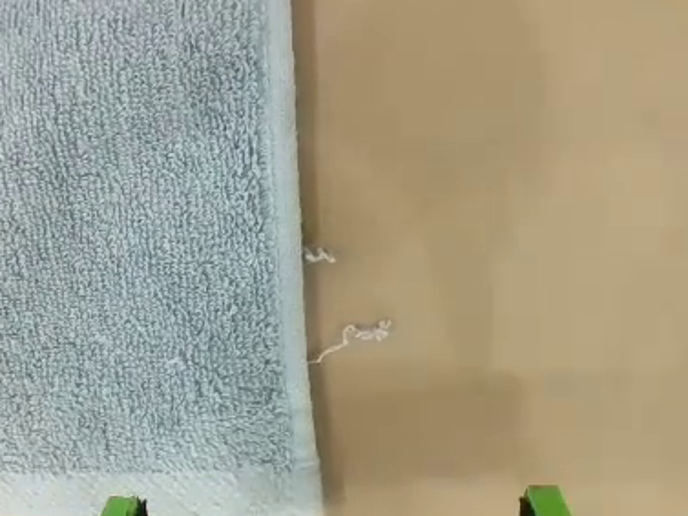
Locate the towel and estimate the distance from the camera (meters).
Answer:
[30, 185], 0.149 meters

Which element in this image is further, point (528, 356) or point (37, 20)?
point (528, 356)

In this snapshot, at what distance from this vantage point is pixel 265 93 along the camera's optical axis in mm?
144

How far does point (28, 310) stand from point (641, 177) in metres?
0.16

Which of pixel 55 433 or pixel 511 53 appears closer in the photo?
pixel 511 53

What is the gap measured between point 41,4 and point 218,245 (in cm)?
7.3

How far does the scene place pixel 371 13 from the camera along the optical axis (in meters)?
0.14

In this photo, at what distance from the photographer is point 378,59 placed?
142 mm

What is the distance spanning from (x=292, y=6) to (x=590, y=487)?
0.483ft

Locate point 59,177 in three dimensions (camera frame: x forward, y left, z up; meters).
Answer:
(0.149, 0.068, 0.020)

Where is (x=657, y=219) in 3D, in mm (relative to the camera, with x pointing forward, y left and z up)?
(150, -77, 11)

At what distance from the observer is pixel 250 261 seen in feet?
0.51

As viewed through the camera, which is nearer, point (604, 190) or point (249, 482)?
point (604, 190)

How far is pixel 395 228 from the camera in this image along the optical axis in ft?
0.50

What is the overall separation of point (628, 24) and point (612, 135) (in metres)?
0.03

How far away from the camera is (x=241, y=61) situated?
14.2 cm

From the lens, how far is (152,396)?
0.536 feet

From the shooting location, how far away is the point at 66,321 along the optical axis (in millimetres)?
159
